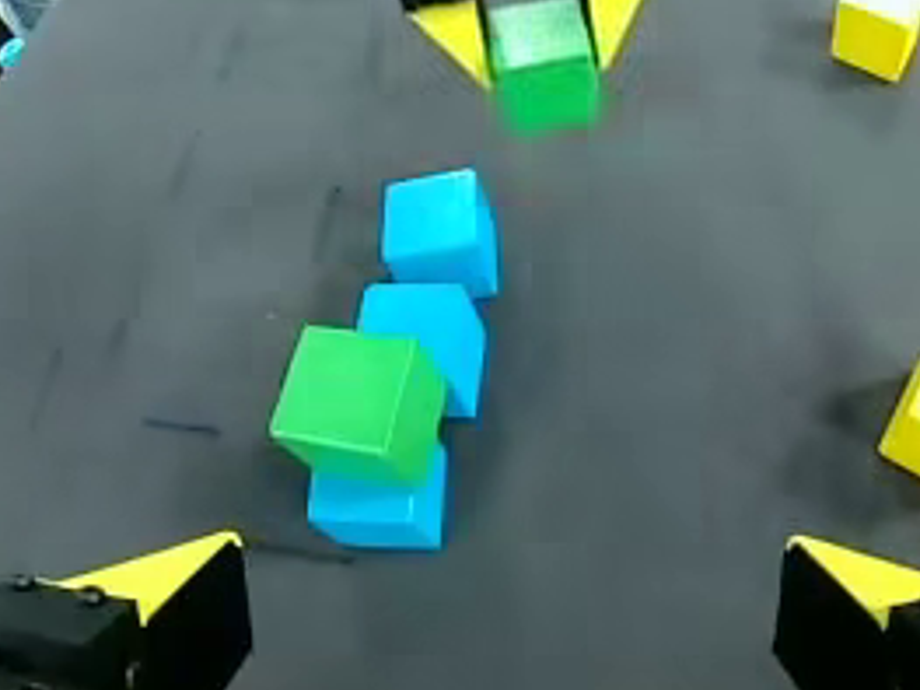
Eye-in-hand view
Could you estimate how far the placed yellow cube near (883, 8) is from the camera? About 24 centimetres.
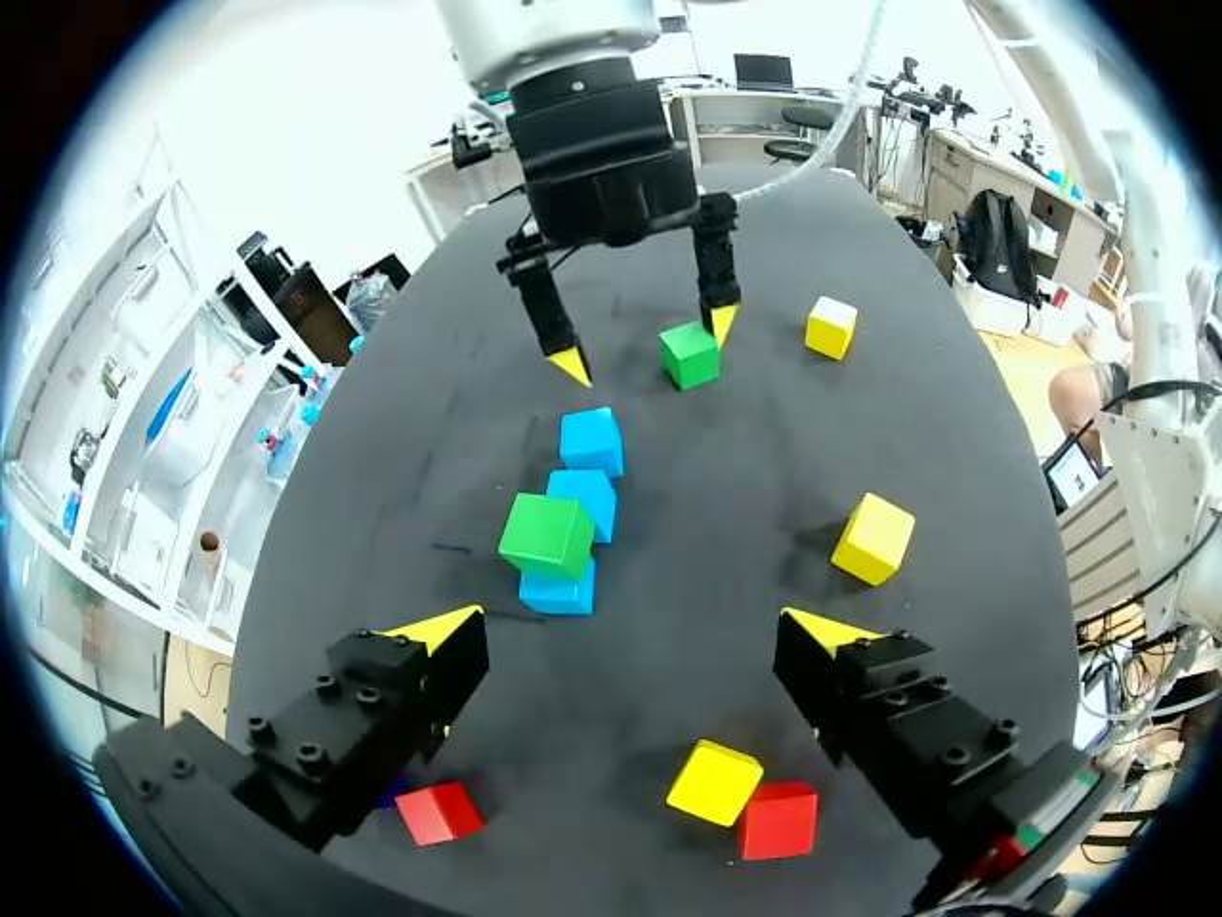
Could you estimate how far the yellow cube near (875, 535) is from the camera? About 16 centimetres.
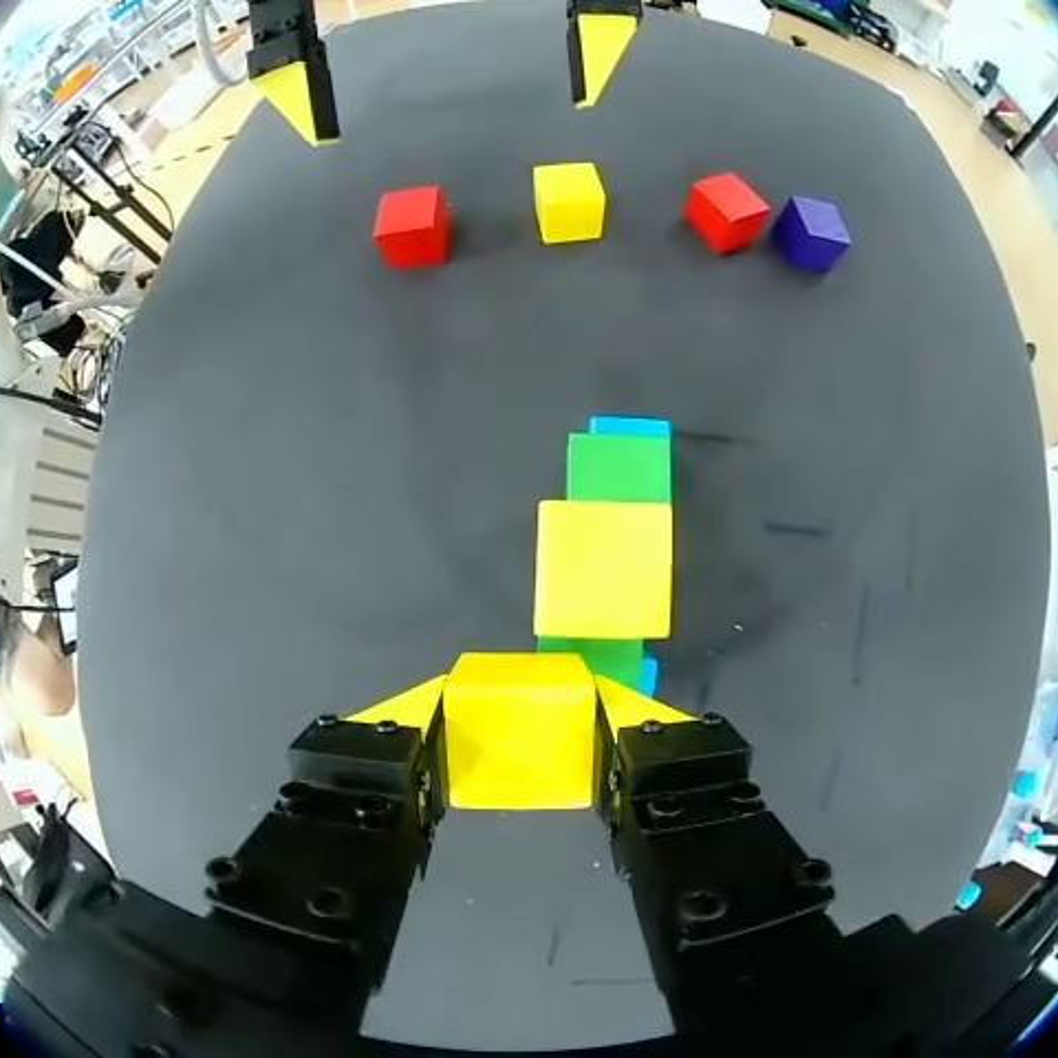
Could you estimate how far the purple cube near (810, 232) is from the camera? About 18 centimetres.
